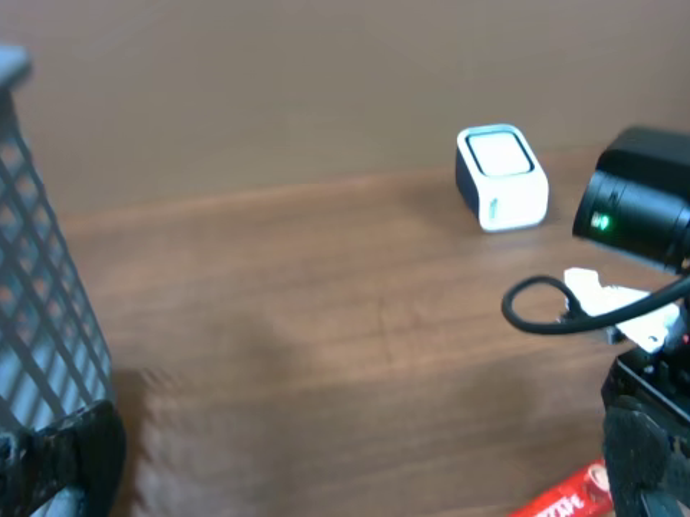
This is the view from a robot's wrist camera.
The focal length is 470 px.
Input: Tell me the distance from the camera to the point at x=282, y=366. Answer in centimetres.
Output: 43.4 cm.
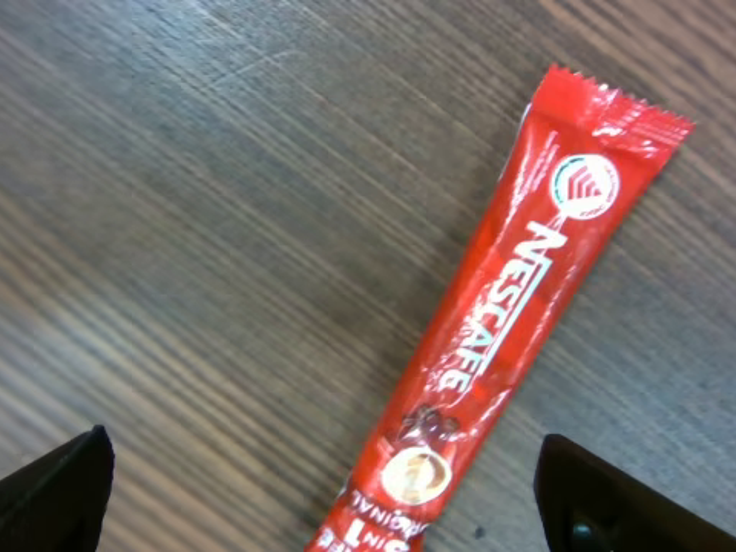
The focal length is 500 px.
Input: Tell me the distance from the camera to the point at x=420, y=465. Answer in centimetres.
Output: 13.4 cm.
